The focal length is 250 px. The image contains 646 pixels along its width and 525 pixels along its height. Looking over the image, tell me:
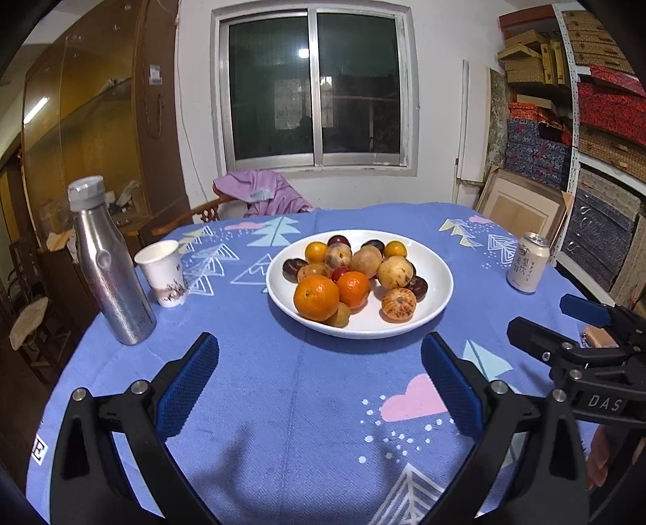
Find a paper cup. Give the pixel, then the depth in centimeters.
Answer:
[164,273], 30.0 centimeters

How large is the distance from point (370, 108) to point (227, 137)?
2.903ft

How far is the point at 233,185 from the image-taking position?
1.074 metres

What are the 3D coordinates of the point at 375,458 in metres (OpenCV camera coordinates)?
(0.046, 0.157, 0.155)

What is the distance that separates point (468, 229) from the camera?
1.675 feet

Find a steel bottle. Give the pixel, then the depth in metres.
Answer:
(111, 267), 0.213 metres

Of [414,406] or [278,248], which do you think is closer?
[414,406]

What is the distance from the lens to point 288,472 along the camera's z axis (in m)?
0.147

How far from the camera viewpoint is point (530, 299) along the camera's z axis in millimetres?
300

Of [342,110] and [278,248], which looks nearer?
[278,248]

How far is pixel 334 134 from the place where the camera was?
134.2cm

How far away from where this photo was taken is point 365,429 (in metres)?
0.180

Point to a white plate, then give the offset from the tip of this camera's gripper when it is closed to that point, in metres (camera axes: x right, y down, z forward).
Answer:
(436, 267), offset (0.177, -0.033, 0.215)

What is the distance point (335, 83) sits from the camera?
1.173 metres

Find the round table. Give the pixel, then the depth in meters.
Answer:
[282,404], 0.205 meters

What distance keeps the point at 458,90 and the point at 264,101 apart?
46.91 inches

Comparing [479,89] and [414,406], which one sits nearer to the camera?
[414,406]

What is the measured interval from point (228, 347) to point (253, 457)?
0.447 ft

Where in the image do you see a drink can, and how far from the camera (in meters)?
(529,261), 0.290 meters

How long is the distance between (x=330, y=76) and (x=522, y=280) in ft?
4.716

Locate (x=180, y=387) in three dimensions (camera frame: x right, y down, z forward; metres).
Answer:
(-0.048, 0.042, 0.069)

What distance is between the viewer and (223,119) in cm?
122.4
